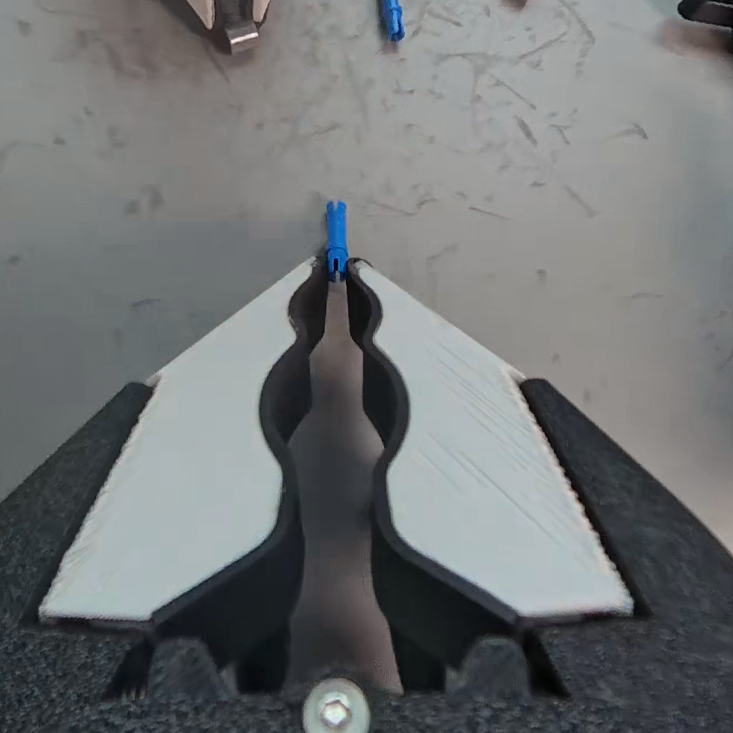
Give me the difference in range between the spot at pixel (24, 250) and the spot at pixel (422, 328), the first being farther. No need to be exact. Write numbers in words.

three centimetres

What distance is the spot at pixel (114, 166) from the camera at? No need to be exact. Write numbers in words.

fifteen centimetres

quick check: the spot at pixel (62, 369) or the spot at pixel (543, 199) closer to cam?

the spot at pixel (62, 369)

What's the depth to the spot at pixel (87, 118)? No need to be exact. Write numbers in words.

fourteen centimetres

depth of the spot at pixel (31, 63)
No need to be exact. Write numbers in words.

fourteen centimetres

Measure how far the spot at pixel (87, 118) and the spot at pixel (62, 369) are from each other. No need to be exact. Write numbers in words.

six centimetres

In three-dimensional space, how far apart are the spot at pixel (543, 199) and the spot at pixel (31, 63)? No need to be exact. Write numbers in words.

fourteen centimetres

